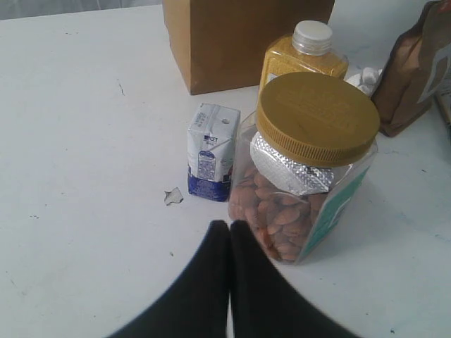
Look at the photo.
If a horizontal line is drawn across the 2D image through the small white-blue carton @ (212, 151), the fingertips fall below it.
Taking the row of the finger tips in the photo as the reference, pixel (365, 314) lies below it.
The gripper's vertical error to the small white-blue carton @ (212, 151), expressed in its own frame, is 0.041 metres down.
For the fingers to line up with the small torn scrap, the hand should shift 0.060 metres left.
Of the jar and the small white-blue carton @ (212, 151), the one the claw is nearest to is the jar.
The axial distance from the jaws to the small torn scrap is 0.243 metres.
